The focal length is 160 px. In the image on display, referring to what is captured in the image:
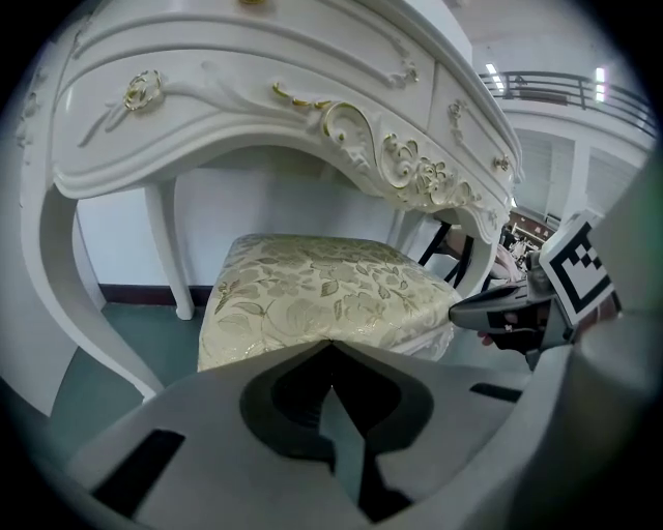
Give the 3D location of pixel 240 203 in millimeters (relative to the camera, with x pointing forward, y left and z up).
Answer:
(443, 292, 200)

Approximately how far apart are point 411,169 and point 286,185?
436 mm

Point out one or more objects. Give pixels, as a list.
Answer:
- cream floral cushion [311, 290]

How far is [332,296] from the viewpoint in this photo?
0.486 ft

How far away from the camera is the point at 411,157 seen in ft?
0.422

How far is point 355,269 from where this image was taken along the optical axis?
0.628 ft

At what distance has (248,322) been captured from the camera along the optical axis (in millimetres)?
109

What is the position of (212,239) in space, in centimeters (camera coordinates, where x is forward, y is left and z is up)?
(46.1, 41.0, 8.9)

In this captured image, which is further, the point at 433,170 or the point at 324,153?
the point at 433,170

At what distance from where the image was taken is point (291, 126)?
0.269 ft

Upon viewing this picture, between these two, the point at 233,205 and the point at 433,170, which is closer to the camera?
the point at 433,170

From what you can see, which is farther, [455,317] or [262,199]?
[262,199]

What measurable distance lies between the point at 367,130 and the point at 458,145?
0.516 feet

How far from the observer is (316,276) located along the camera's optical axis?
0.528ft

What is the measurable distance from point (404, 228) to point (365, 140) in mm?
647

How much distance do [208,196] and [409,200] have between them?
1.780ft

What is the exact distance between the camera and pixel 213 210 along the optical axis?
0.418 m

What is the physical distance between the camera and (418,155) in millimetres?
130
